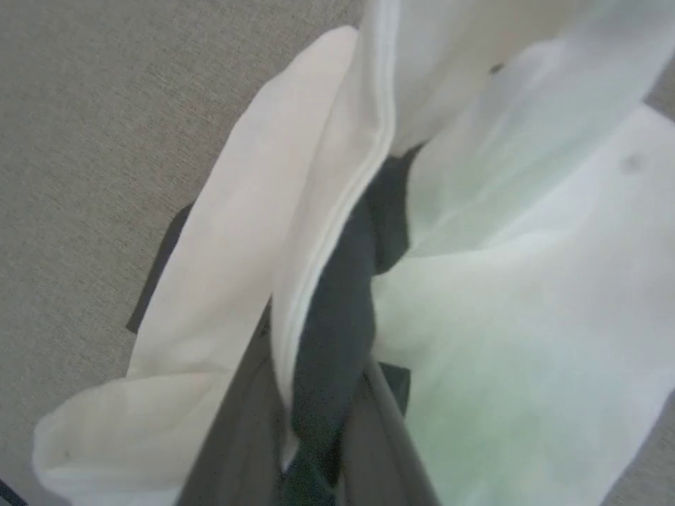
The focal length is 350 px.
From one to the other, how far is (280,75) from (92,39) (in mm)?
97

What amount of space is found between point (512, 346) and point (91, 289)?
0.173 meters

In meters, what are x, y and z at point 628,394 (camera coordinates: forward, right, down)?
(0.136, 0.106, 0.052)

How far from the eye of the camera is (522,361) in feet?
0.446

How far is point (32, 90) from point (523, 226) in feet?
0.741

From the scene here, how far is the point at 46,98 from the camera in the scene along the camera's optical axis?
0.146m

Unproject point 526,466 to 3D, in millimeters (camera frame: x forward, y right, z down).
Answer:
(136, 70, 80)

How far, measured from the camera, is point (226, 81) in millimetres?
144

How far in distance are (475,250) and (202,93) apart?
129 mm

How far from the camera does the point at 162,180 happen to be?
140 millimetres

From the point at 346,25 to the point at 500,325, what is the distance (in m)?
0.138

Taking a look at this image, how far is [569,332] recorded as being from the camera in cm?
13.5

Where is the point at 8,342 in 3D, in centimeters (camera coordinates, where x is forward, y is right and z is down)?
(14.1, -15.3, 4.2)

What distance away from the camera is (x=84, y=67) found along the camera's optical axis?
0.146m

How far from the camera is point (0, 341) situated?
0.141 metres

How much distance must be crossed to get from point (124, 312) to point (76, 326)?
2.5 cm

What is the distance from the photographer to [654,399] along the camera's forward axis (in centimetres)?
13.5

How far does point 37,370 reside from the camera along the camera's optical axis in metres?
0.140
